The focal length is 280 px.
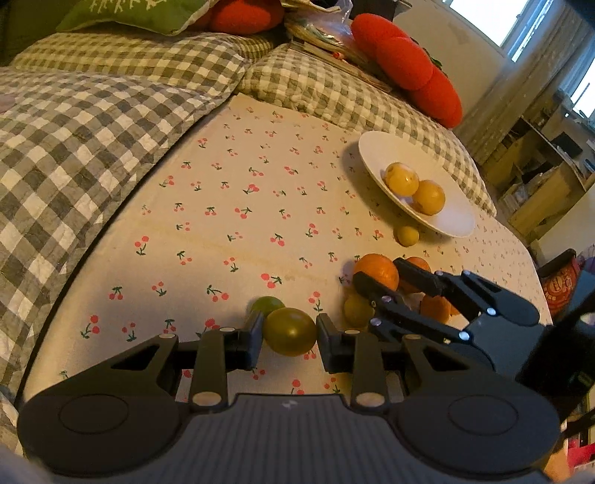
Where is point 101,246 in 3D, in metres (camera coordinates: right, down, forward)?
(-0.153, -0.007, 0.189)

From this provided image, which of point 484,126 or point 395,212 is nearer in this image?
point 395,212

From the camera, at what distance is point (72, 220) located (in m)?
0.157

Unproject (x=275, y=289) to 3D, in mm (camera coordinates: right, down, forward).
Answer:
(-11, 28, 226)

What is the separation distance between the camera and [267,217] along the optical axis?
26.8 cm

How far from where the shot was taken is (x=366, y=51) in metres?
0.477

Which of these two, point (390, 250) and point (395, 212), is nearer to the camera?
point (390, 250)

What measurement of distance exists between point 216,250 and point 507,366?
229 millimetres

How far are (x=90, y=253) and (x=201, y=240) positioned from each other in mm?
97

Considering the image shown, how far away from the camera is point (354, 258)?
277 millimetres

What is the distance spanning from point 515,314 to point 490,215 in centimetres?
48.1

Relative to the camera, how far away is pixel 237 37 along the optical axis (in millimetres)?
426

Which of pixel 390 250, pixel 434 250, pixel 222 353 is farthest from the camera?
pixel 434 250

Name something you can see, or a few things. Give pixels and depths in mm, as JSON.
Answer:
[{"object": "small yellow fruit", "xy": [407, 235], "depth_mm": 306}, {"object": "green fruit", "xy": [291, 335], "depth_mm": 144}, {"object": "cherry-print cloth", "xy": [231, 208], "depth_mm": 260}, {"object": "white plate", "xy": [455, 220], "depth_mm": 351}]

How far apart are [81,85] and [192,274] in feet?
0.833

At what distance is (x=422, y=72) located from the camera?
43.5 cm

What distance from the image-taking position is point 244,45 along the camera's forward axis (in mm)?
423

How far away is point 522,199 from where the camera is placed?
147.8 centimetres
